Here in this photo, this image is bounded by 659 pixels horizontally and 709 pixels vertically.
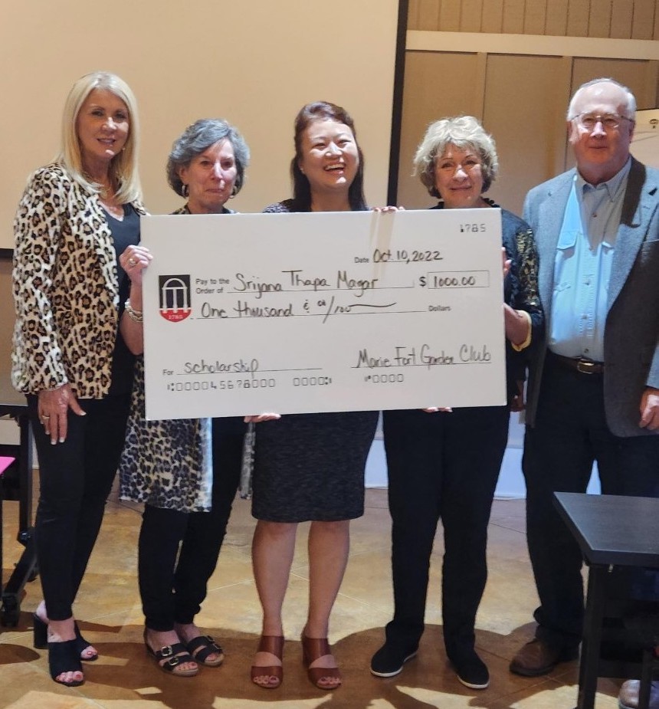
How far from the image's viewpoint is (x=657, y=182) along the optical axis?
2357mm

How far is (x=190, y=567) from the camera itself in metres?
2.47

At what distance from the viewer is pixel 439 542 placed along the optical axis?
3.69 metres

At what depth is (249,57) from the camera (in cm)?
427

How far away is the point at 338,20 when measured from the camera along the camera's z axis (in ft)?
13.9

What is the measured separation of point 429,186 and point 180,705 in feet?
5.05

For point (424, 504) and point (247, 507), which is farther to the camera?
point (247, 507)

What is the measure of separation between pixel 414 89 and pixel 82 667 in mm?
3219

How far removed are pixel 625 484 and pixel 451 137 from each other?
3.47ft

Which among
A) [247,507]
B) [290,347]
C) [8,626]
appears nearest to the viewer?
[290,347]

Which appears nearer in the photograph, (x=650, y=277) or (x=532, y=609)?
(x=650, y=277)

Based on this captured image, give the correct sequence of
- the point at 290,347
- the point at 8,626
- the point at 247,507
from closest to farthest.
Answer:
the point at 290,347 → the point at 8,626 → the point at 247,507

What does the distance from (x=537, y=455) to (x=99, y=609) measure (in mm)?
1505

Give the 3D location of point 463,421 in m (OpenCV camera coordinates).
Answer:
(0.36, 0.18, 2.29)

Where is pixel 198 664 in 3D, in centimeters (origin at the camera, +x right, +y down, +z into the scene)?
(-38, 89, 246)

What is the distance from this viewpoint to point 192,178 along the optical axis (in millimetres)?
2242

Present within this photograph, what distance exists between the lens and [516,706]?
2.30 metres

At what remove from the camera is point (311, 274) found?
6.99ft

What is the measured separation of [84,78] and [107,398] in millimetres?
830

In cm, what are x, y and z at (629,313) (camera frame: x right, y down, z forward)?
(79, -11, 227)

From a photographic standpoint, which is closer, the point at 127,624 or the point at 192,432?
the point at 192,432

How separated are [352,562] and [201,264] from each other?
1.70 metres

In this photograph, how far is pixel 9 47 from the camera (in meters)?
4.25
